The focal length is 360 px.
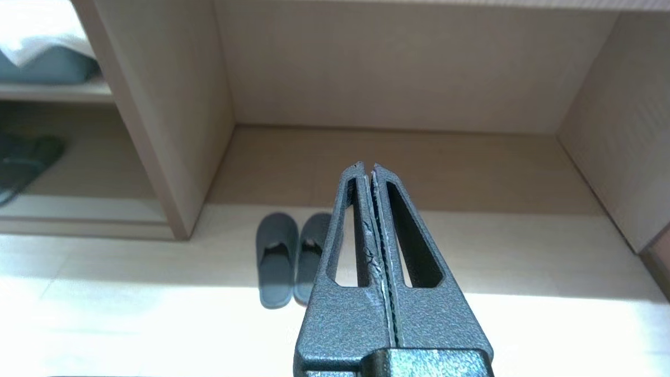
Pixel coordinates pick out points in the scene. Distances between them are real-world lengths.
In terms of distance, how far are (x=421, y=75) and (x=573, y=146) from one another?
1.830 ft

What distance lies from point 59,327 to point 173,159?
434mm

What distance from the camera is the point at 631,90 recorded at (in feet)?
3.039

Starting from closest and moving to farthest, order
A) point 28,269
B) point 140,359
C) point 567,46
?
point 140,359 → point 28,269 → point 567,46

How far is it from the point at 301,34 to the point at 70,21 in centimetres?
59.2

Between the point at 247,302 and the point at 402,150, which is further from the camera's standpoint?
the point at 402,150

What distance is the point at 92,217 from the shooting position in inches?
35.71

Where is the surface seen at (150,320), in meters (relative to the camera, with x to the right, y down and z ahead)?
(-0.406, 0.290, 0.795)

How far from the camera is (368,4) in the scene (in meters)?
1.005

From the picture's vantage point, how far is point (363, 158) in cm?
112.0

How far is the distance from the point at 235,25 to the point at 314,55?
0.246m

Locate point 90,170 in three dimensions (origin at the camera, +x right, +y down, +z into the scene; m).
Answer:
(-0.693, -0.051, 1.024)

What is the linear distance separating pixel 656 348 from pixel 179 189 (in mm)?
1113

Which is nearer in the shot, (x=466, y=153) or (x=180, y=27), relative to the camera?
(x=180, y=27)

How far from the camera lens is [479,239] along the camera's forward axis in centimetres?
94.7

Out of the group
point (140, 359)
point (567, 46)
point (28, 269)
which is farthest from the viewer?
point (567, 46)

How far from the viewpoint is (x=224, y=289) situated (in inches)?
33.38

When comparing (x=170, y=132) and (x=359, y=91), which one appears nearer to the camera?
(x=170, y=132)

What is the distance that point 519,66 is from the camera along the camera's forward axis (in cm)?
109.7

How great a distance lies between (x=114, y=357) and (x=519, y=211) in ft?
3.451

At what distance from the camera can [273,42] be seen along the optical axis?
1094mm

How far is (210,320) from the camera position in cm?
79.5

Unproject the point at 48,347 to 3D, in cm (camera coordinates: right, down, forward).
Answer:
(-59.6, 33.0, 75.2)
